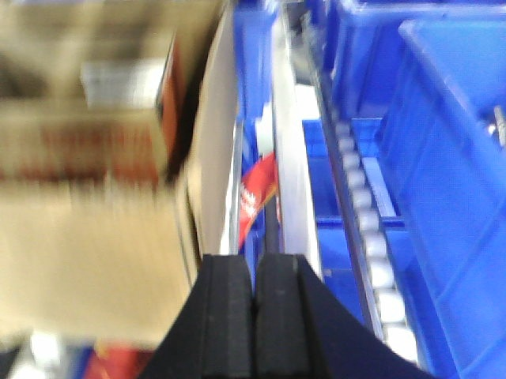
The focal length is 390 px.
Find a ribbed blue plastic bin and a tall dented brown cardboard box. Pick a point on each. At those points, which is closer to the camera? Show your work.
Ribbed blue plastic bin: at (445, 166), depth ~ 35.6 cm
Tall dented brown cardboard box: at (99, 257), depth ~ 23.0 cm
Comparison: 23.0 < 35.6
Answer: tall dented brown cardboard box
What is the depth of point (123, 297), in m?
0.259
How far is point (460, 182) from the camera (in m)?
0.330
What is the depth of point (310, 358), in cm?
7.6
